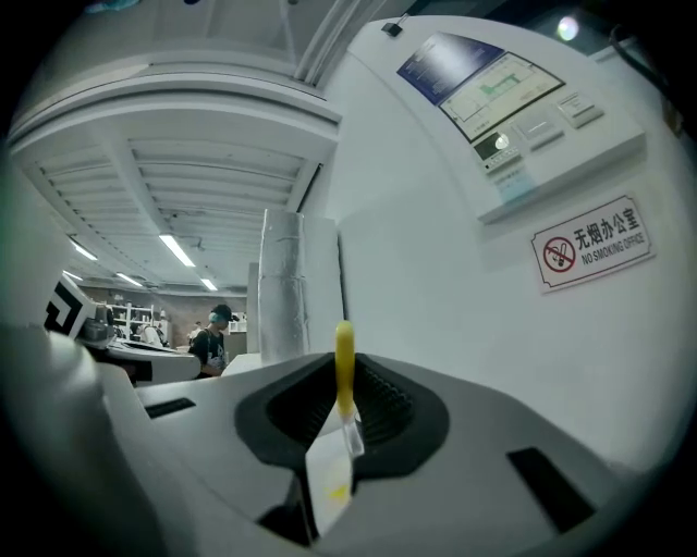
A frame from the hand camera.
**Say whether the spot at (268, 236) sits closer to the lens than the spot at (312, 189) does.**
yep

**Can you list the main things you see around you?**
Gripper, yellow-tipped object, wall sign, wall switches, ceiling lights, person, shelves

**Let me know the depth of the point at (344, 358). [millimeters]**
97 mm

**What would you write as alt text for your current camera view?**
A fisheye view from a gripper beside a white wall, with a person in dark clothing in a workspace in the background.

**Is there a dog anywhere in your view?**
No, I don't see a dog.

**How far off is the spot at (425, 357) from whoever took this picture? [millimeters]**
399 mm

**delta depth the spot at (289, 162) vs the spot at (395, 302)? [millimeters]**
883 mm

